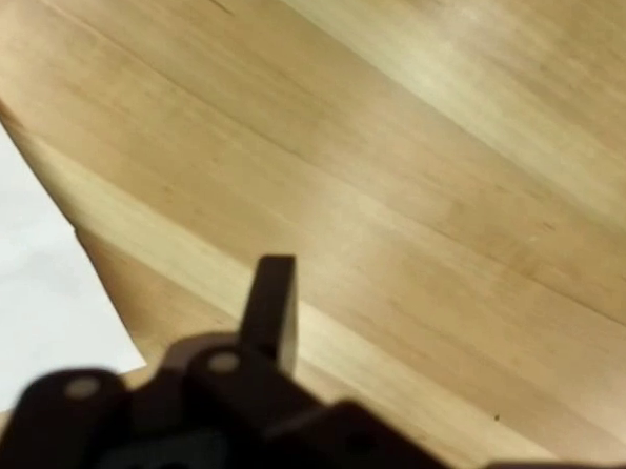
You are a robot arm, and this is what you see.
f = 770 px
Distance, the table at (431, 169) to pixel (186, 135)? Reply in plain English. Around 9.7 cm.
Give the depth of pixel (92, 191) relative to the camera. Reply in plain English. Depth: 32.2 cm.
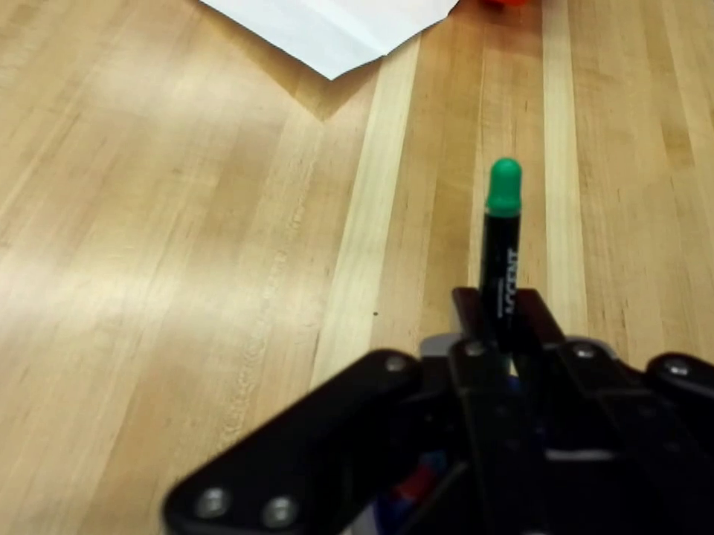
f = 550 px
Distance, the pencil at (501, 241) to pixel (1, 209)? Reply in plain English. Around 27.6 cm.
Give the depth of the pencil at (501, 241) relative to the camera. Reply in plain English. Depth: 14.5 cm.
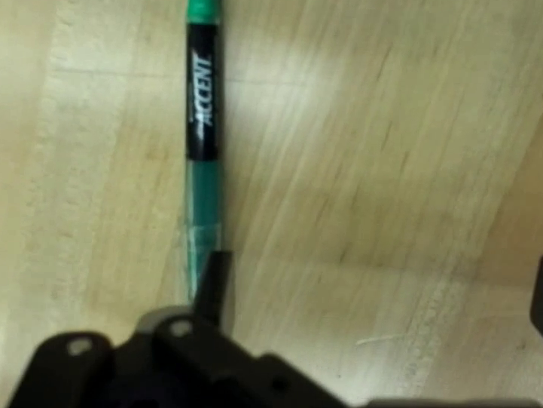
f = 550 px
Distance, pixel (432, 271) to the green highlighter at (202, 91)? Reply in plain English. Around 10.0 cm.
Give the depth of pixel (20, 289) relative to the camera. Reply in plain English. Depth: 21.3 cm.
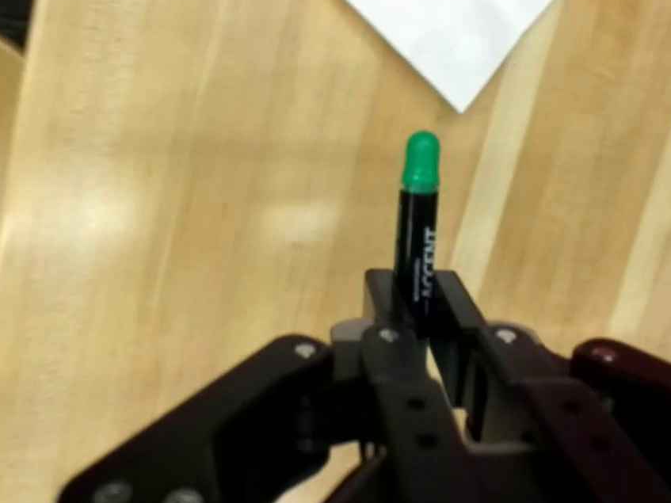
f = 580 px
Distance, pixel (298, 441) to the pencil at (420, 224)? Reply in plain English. Around 6.1 cm.
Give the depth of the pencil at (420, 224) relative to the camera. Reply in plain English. Depth: 14.8 cm.
